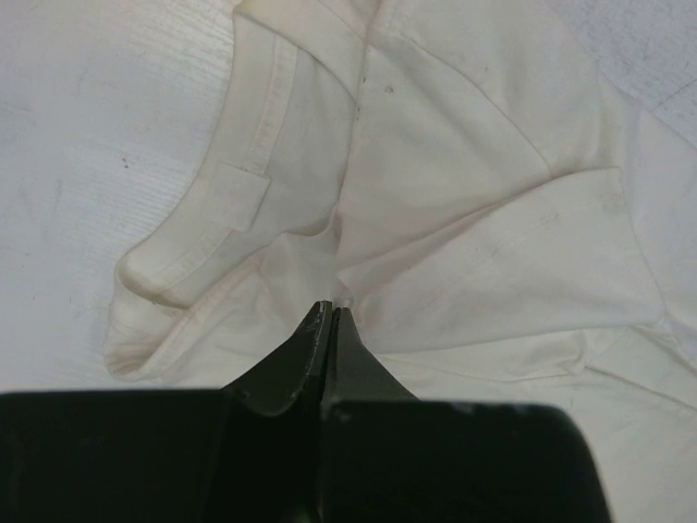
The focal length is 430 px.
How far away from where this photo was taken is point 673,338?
0.274 meters

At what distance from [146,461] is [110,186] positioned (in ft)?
0.712

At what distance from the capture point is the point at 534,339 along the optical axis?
26.5 cm

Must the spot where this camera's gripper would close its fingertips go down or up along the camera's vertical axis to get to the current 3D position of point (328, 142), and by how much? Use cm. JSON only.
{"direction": "up", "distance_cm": 8.0}

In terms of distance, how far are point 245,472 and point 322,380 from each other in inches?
1.62

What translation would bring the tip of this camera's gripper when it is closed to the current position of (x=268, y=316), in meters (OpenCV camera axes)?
(-0.038, 0.010, 0.086)

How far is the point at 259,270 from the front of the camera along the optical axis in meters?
0.229

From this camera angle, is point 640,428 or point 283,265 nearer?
point 283,265

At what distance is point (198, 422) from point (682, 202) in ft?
0.999

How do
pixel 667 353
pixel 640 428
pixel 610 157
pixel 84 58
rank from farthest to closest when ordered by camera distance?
pixel 640 428 > pixel 667 353 > pixel 610 157 > pixel 84 58

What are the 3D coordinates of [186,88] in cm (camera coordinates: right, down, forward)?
(-7.5, -8.4, 20.1)

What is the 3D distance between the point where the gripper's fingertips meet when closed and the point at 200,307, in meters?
0.102

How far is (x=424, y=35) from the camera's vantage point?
0.201m

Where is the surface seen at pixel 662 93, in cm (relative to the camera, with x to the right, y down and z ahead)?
(16.8, -9.2, 22.5)

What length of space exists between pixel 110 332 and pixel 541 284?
0.244 m

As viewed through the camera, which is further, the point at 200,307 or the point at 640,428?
the point at 640,428

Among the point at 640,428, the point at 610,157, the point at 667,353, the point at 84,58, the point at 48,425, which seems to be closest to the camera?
the point at 48,425

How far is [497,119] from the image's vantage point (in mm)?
219

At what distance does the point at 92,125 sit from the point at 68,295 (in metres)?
0.093

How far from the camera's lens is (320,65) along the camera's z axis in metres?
0.203

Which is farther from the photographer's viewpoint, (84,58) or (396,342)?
(396,342)

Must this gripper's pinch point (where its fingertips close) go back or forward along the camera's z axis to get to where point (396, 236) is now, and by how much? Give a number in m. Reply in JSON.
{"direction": "forward", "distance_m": 0.086}

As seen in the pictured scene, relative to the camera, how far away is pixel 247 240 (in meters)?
0.228

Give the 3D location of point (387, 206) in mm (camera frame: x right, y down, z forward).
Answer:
(22, -32, 230)

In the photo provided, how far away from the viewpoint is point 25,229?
0.709 ft

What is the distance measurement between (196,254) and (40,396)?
20.2 centimetres

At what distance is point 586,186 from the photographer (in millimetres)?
236
